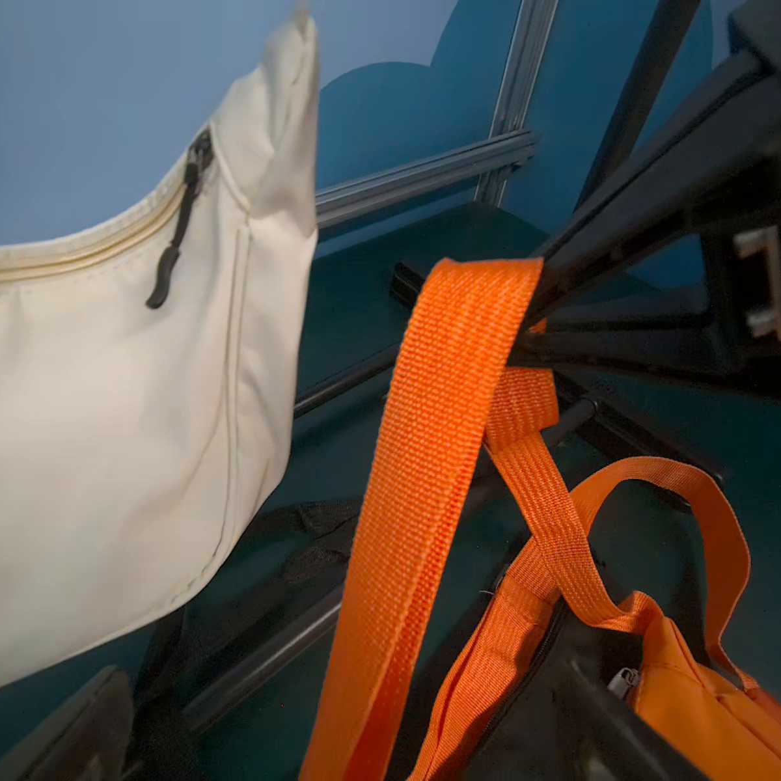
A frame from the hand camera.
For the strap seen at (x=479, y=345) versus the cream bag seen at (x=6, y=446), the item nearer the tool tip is the strap.
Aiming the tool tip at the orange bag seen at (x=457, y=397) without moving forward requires 2.8 cm right and 4.6 cm up.
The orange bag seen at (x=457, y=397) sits 10.2 cm from the camera.
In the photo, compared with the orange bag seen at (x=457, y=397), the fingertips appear lower.
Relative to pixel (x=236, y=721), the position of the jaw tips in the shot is higher.
